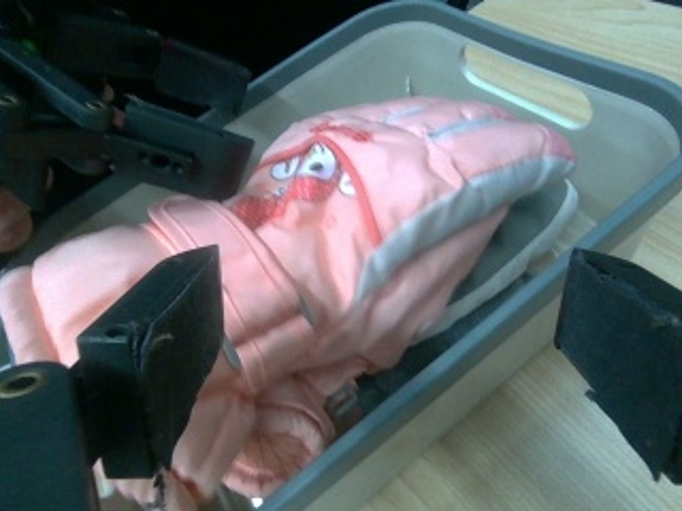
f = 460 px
1. what is distance of the point at column 406, row 290 to the camera
Measure in cm. Answer in JSON.
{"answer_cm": 16.7}
2. what is distance of the point at column 212, row 113 to the camera
Measure in cm. Answer in JSON.
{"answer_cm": 24.8}
3. what is distance of the point at column 258, row 126 to the camera
Measure in cm. Answer in JSON.
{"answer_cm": 26.8}
4. what is distance of the point at column 192, row 222 to the camera
Measure in cm. Answer in JSON.
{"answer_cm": 15.3}
5. what is distance of the point at column 73, row 116 to the camera
Measure in cm. Answer in JSON.
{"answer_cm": 12.7}
6. what is distance of the point at column 322, row 416 to the camera
Measure in cm. Answer in JSON.
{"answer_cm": 16.4}
7. The point at column 493, row 365 — depth in cm? Answer in JSON.
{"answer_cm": 17.5}
8. how far is it the point at column 406, row 290 to the point at column 322, row 416
Measure in cm. Answer in JSON.
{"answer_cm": 5.4}
